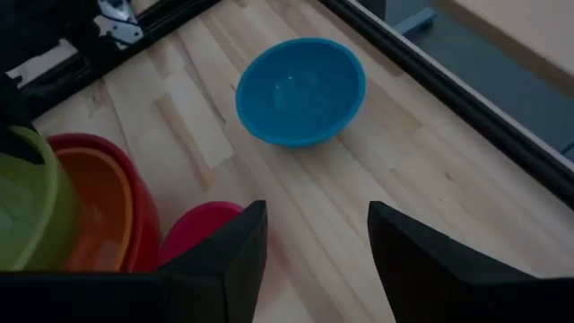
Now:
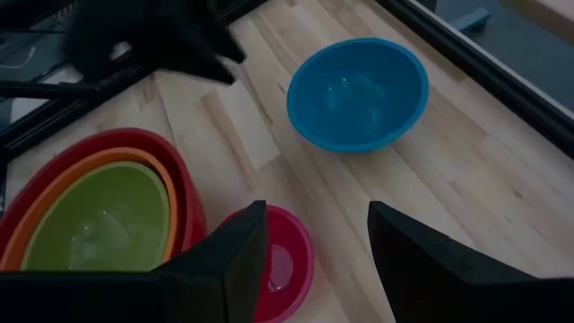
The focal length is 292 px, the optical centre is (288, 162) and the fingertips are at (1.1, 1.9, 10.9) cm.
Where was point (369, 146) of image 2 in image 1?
[315, 139]
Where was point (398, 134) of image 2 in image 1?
[340, 125]
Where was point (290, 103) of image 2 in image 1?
[238, 101]
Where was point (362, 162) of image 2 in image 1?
[310, 155]
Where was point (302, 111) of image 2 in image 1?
[251, 108]
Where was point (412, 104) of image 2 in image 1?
[351, 98]
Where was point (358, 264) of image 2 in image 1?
[310, 253]
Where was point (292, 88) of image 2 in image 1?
[240, 87]
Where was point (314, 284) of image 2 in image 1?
[268, 274]
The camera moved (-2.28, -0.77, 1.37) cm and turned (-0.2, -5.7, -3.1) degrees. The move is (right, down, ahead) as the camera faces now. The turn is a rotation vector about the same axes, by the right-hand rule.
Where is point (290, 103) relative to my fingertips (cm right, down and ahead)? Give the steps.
Same point in image 1: (238, 101)
Lens distortion: small
Corrected for the turn = (238, 101) rotated by (0.2, 5.7, 3.1) degrees = (271, 99)
Shift in x = 271 - 290 = -19 px
Pixels from centre = 271 - 288 = -17 px
Depth = (focal length * move right - pixels from centre * move ahead) / shift = (292 * (-2.28) - (-17) * 1.37) / (-19) = (-665.76 - (-23.29)) / (-19) = -642.47 / (-19) = 33.8 cm
Right of the camera = (x - centre x) * depth / focal length = (290 - 288) * 33.8 / 292 = 0.2 cm
Down from the camera = (y - centre y) * depth / focal length = (103 - 162) * 33.8 / 292 = -6.8 cm
Offset = (right, down, depth) - fingertips = (0.2, -6.8, 33.8) - (1.1, 1.9, 10.9) = (-0.9, -8.7, 22.9) cm
If I closed now, would that point be between the fingertips? no
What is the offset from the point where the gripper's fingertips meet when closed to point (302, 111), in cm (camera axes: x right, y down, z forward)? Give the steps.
Same point in image 1: (251, 108)
Lens distortion: small
Corrected for the turn = (251, 108) rotated by (0.2, 5.7, 3.1) degrees = (283, 106)
Shift in x = 283 - 302 = -19 px
Pixels from centre = 283 - 288 = -5 px
Depth = (focal length * move right - pixels from centre * move ahead) / shift = (292 * (-2.28) - (-5) * 1.37) / (-19) = (-665.76 - (-6.85)) / (-19) = -658.91 / (-19) = 34.7 cm
Right of the camera = (x - centre x) * depth / focal length = (302 - 288) * 34.7 / 292 = 1.7 cm
Down from the camera = (y - centre y) * depth / focal length = (111 - 162) * 34.7 / 292 = -6.1 cm
Offset = (right, down, depth) - fingertips = (1.7, -6.1, 34.7) - (1.1, 1.9, 10.9) = (0.6, -8.0, 23.8) cm
If I closed now, would that point be between the fingertips? no
